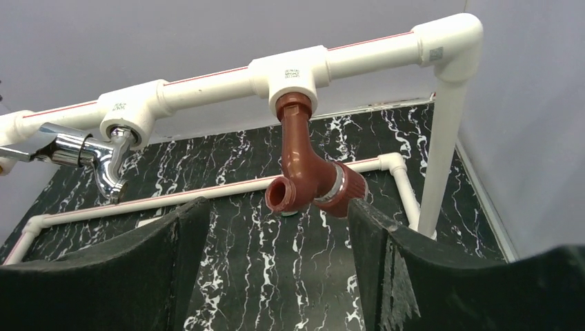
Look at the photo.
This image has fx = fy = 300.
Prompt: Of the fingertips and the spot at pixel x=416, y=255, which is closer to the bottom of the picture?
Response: The spot at pixel x=416, y=255 is closer to the bottom edge than the fingertips.

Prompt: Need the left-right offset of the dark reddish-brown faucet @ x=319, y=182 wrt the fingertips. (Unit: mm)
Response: For the fingers to line up with the dark reddish-brown faucet @ x=319, y=182, the hand should shift 25 mm to the right.

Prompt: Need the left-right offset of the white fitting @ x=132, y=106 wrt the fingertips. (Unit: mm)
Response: For the fingers to line up with the white fitting @ x=132, y=106, the hand should shift 124 mm to the left.

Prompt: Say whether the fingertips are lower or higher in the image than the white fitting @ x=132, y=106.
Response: The fingertips are lower in the image.

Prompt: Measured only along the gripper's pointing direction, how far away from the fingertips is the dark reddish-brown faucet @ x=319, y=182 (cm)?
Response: Only counting the approach direction, the dark reddish-brown faucet @ x=319, y=182 is forward of the fingertip plane by 3 cm.

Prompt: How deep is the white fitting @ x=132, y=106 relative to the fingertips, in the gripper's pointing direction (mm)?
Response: The white fitting @ x=132, y=106 lies ahead of the gripper tips, along the gripper axis, by 118 mm.

